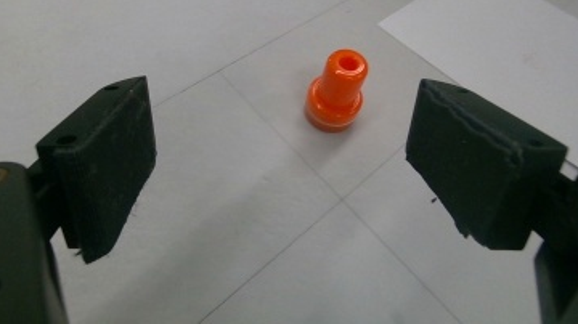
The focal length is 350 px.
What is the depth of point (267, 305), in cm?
12.7
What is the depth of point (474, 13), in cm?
22.1
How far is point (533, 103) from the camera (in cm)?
18.4
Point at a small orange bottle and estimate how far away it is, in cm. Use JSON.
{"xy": [334, 95], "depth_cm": 15.4}
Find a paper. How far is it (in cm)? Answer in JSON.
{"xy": [508, 45], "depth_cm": 20.7}
